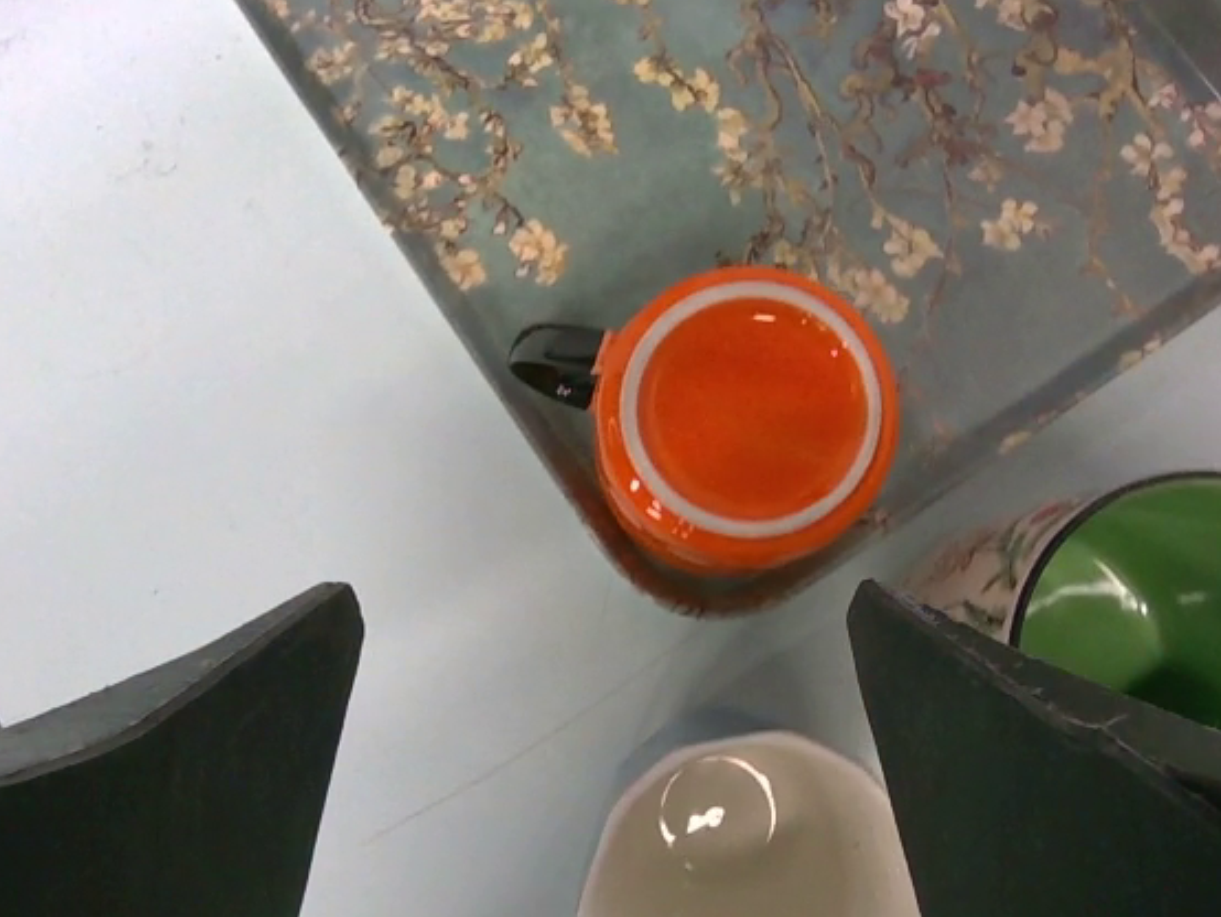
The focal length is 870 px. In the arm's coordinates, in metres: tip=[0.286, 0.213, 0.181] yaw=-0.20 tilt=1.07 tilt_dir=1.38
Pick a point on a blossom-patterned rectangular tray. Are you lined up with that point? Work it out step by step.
Blossom-patterned rectangular tray: at (1032, 166)
Going straight down, the gripper lands at: (613, 633)
Error right in the picture ≈ 0.162 m
Error up in the picture ≈ 0.175 m
Picture right, in the arm's axes = (cos(yaw), sin(yaw)) = (cos(-0.20), sin(-0.20)) = (0.980, -0.199)
Picture up, in the arm's axes = (-sin(yaw), cos(yaw)) = (0.199, 0.980)
Move = error right × picture right + error up × picture up = 0.162 × (0.980, -0.199) + 0.175 × (0.199, 0.980) = (0.194, 0.139) m
New position = tip + move = (0.286, 0.213) + (0.194, 0.139) = (0.480, 0.352) m
Distance to move = √(0.194² + 0.139²) = 0.239 m
Lined up (within 0.02 m)? 0.239 ≥ 0.02, so no
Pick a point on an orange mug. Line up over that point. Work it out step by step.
Orange mug: at (743, 397)
Going straight down, the gripper lands at: (613, 633)
Error right in the picture ≈ 0.037 m
Error up in the picture ≈ 0.060 m
Picture right, in the arm's axes = (cos(yaw), sin(yaw)) = (cos(-0.20), sin(-0.20)) = (0.980, -0.199)
Picture up, in the arm's axes = (-sin(yaw), cos(yaw)) = (0.199, 0.980)
Move = error right × picture right + error up × picture up = 0.037 × (0.980, -0.199) + 0.060 × (0.199, 0.980) = (0.048, 0.051) m
New position = tip + move = (0.286, 0.213) + (0.048, 0.051) = (0.334, 0.264) m
Distance to move = √(0.048² + 0.051²) = 0.070 m
Lined up to begin with (within 0.02 m)? 0.070 ≥ 0.02, so no
